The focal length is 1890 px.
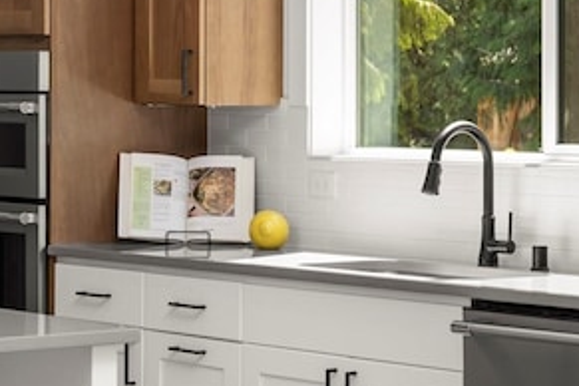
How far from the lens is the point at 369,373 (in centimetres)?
502

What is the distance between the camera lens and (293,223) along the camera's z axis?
604 centimetres

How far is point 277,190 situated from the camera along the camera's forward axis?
610 centimetres

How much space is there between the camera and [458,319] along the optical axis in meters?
4.78

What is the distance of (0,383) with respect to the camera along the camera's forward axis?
159 inches

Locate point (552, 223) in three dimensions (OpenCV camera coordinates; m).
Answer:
(0.73, 0.08, 5.34)

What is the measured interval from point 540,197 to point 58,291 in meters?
1.53

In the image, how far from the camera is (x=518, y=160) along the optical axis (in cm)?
553

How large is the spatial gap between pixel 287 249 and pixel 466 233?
623mm

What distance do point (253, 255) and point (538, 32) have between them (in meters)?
1.06

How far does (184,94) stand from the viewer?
583 cm

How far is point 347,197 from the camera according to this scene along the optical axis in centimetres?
588

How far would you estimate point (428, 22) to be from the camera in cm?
588

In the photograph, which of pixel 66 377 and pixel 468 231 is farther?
pixel 468 231

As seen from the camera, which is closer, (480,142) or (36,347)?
(36,347)

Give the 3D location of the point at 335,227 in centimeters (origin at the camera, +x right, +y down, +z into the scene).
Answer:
(14, 11, 591)

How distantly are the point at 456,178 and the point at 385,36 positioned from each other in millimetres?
648

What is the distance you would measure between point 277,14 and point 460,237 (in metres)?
0.98

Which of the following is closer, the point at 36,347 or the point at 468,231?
the point at 36,347

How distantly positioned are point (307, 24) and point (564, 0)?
89 cm

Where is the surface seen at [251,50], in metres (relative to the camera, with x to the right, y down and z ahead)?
(-0.12, -0.45, 5.92)
